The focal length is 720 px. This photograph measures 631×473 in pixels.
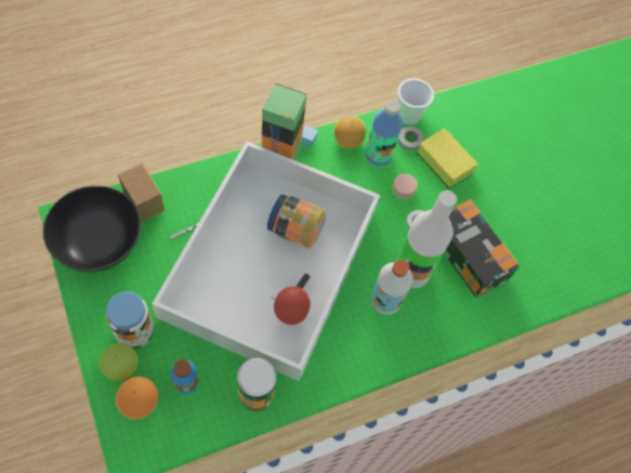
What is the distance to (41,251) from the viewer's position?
7.352ft

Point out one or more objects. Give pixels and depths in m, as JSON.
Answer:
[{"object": "can", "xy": [257, 384], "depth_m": 1.226}, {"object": "bottle", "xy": [429, 239], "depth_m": 1.288}, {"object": "sponge", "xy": [446, 158], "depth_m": 1.565}]

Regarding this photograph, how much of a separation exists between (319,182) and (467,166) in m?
0.326

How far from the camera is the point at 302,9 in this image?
278.0cm

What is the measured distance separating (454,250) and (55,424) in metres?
1.250

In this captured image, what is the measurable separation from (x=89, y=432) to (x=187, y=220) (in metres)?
0.858

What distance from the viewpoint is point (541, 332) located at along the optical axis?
225.3 cm

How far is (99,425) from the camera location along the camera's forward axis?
1.293 m

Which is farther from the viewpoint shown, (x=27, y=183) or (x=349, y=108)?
(x=349, y=108)

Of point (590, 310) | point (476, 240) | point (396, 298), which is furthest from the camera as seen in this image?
point (590, 310)

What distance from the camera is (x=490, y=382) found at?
45.30 inches

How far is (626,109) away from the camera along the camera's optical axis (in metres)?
1.718

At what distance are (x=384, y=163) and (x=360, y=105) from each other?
1.054 metres

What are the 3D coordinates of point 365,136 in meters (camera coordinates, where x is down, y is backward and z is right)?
(-0.218, -1.576, 0.109)

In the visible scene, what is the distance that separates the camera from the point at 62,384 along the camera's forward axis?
2062 mm

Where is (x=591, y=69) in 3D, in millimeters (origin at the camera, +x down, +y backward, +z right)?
(-409, -1766, 677)

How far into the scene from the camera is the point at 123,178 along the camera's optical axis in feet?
4.738

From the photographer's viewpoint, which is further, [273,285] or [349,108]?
[349,108]
